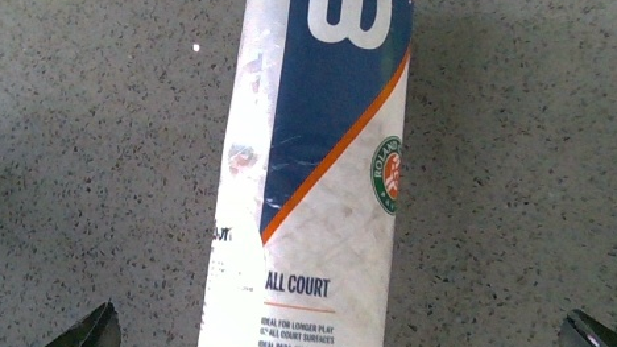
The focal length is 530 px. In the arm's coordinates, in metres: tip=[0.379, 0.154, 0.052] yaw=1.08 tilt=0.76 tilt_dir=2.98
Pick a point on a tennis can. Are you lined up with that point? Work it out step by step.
Tennis can: pixel (311, 184)
Where the gripper would land if it went straight down: (380, 312)
Error right in the image ≈ -0.021 m
Error up in the image ≈ 0.044 m
Image right, in the arm's axes = (cos(yaw), sin(yaw)) = (cos(1.08), sin(1.08)) = (0.471, 0.882)
Image up, in the arm's axes = (-sin(yaw), cos(yaw)) = (-0.882, 0.471)
Move = error right * image right + error up * image up = -0.021 * (0.471, 0.882) + 0.044 * (-0.882, 0.471) = (-0.049, 0.002) m
New position = tip + move = (0.379, 0.154) + (-0.049, 0.002) = (0.330, 0.156) m
Length of the move = sqrt((-0.049)^2 + 0.002^2) = 0.049 m
Lined up (within 0.02 m)? 0.049 >= 0.02, so no
